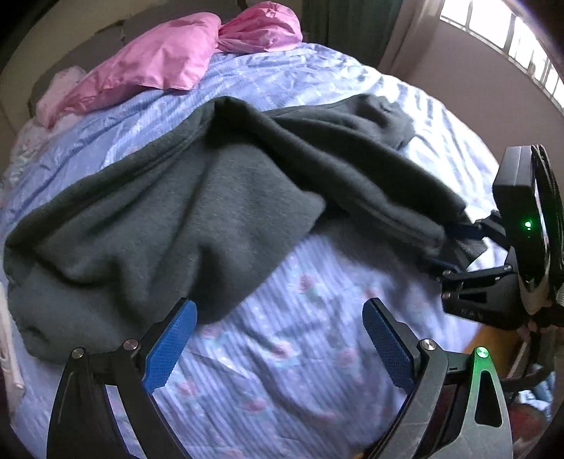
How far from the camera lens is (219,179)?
172 millimetres

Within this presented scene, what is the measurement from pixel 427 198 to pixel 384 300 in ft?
0.390

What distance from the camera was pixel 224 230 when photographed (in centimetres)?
15.2

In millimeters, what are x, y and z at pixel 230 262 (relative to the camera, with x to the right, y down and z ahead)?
(-34, 16, 149)

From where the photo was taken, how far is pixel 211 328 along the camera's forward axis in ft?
0.599

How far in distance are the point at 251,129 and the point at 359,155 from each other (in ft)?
0.378

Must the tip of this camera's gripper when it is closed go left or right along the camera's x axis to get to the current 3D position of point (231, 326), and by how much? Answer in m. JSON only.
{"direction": "left", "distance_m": 0.043}

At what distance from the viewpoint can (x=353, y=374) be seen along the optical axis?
0.558 ft

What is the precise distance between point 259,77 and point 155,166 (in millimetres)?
368

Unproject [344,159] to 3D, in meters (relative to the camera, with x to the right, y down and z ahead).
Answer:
(0.069, -0.086, 0.212)

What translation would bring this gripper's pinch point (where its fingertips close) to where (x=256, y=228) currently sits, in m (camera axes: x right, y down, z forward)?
(-0.016, -0.043, 0.031)

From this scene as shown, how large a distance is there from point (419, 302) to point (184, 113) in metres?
0.460

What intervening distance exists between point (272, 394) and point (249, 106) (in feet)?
0.916

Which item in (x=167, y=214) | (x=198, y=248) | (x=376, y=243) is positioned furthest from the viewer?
(x=376, y=243)

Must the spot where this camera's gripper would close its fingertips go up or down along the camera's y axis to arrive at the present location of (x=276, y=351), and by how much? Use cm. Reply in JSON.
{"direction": "down", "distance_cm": 6.5}

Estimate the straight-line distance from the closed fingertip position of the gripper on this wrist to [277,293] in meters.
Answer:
0.070

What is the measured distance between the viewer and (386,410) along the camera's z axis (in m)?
0.155

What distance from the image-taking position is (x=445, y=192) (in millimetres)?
180

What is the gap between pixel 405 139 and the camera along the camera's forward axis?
277mm

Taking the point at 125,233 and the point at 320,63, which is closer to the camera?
the point at 125,233

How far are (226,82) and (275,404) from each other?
0.552 metres

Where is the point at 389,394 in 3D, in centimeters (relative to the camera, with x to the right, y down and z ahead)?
(11.5, 16.0, 16.1)

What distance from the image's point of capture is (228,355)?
172 mm

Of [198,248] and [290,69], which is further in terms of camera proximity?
[290,69]

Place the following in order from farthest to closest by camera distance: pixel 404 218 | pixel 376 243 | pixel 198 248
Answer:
1. pixel 376 243
2. pixel 404 218
3. pixel 198 248

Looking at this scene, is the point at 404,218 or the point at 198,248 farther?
the point at 404,218

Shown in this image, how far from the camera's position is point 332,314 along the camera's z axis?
19.2 cm
